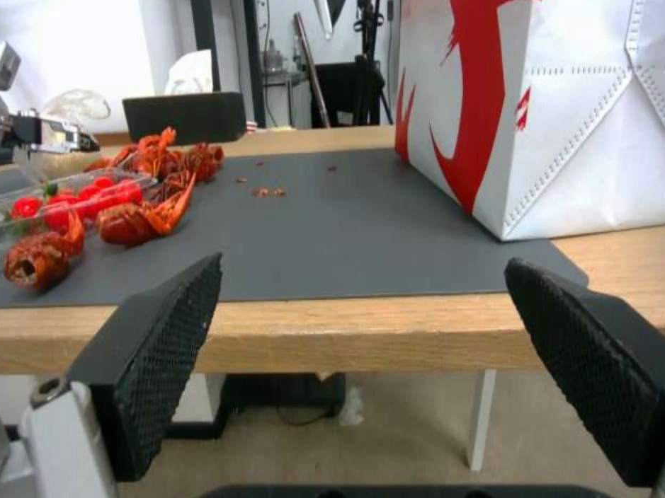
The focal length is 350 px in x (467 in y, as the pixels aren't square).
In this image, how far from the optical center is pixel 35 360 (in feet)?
0.742

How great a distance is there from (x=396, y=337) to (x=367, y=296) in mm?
37

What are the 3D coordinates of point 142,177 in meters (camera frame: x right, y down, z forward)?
(-0.214, -0.060, 0.386)

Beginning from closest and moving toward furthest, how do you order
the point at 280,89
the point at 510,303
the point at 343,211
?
the point at 510,303, the point at 343,211, the point at 280,89

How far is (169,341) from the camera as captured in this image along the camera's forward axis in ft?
0.284

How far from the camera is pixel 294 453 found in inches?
43.52

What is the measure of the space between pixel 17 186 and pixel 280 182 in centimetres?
41.8

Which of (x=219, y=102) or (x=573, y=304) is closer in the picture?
(x=573, y=304)

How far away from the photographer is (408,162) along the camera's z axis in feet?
1.651

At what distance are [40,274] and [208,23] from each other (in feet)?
2.702

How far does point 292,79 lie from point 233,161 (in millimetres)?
1526

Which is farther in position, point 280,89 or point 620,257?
point 280,89

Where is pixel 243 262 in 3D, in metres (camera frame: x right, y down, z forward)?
(-0.073, 0.008, 0.283)

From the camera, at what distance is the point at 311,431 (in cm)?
117.1

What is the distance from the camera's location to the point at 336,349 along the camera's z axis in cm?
20.7

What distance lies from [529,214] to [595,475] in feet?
3.546

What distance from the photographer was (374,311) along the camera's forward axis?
8.62 inches

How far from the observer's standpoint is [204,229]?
1.132ft

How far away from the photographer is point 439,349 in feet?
0.662

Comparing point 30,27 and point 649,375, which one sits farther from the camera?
point 30,27

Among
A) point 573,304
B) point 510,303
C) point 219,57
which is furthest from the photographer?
point 219,57

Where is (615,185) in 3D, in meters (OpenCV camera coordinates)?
(0.227, -0.038, 0.274)

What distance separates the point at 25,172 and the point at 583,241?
693 mm
